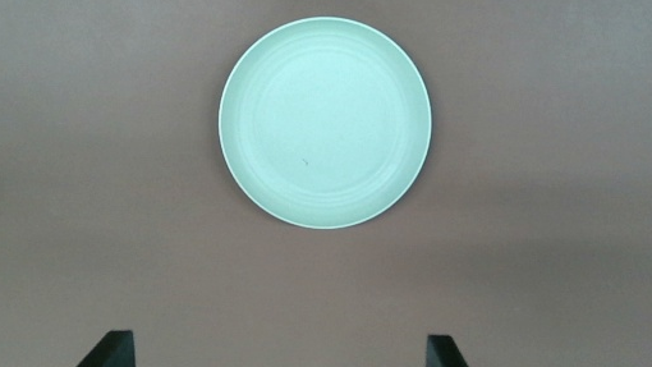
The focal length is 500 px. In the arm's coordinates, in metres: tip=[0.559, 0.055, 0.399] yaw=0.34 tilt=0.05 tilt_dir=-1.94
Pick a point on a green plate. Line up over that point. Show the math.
Green plate: at (324, 118)
Spot straight below the gripper: (316, 163)
Offset right in the picture ≈ 0.009 m
Offset up in the picture ≈ 0.050 m
Picture right, in the arm's axes = (cos(yaw), sin(yaw)) = (cos(0.34), sin(0.34)) = (0.943, 0.333)
Picture up, in the arm's axes = (-sin(yaw), cos(yaw)) = (-0.333, 0.943)
Move = offset right × picture right + offset up × picture up = 0.009 × (0.943, 0.333) + 0.050 × (-0.333, 0.943) = (-0.008, 0.050) m
Goal = tip + move = (0.559, 0.055) + (-0.008, 0.050) = (0.551, 0.105) m
Distance to move = √((-0.008)² + 0.050²) = 0.051 m
Lined up already (within 0.02 m)? 0.051 ≥ 0.02, so no
